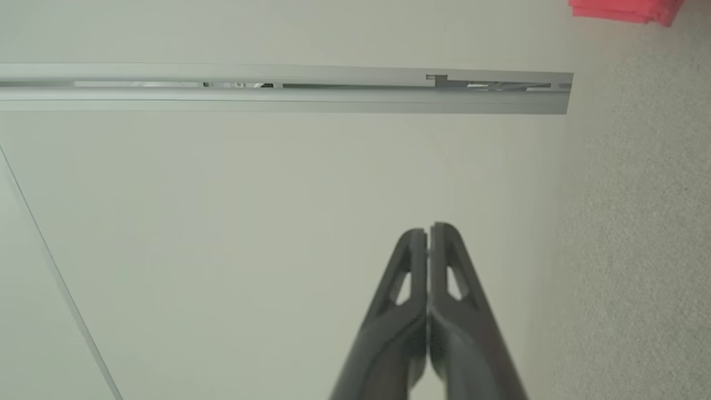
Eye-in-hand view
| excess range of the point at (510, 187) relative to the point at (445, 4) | 12.2 cm |
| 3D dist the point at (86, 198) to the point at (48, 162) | 6.8 cm |
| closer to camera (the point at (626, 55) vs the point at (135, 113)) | the point at (626, 55) |
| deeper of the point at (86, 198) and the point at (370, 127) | the point at (86, 198) |
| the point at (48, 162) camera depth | 69.8 cm |
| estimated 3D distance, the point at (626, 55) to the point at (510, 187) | 35.2 cm |
